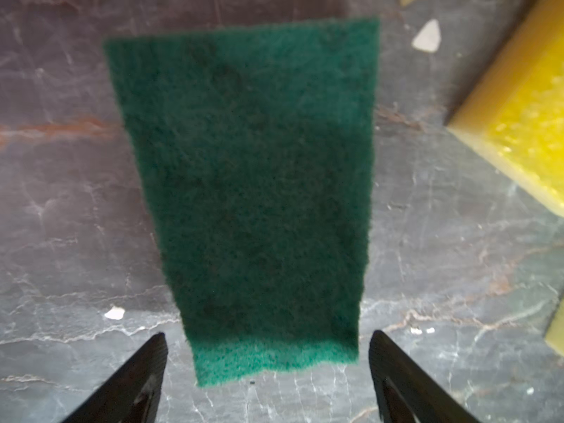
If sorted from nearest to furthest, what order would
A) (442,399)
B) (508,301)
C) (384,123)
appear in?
(442,399), (384,123), (508,301)

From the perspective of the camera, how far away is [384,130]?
9.0 centimetres

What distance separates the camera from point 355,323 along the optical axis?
0.114 meters

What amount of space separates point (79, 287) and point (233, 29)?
0.112 m

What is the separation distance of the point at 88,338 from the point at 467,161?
0.181 m

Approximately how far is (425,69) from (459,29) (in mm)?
14

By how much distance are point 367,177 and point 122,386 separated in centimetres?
10.2

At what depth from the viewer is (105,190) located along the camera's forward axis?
0.084 m

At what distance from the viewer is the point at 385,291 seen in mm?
119

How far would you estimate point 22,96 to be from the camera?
2.76 inches

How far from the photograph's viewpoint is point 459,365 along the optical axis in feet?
0.481

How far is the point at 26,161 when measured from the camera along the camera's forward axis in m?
0.077

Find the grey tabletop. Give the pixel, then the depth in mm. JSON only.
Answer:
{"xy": [24, 219], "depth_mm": 84}

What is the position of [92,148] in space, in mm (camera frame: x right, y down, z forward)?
(-66, -20, 78)

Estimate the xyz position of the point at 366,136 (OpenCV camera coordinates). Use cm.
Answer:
(3.0, -2.5, 8.8)

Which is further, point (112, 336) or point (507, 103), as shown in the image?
point (112, 336)

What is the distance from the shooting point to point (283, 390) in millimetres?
137

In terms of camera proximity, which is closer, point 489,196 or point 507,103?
point 507,103

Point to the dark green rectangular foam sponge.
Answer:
(246, 191)
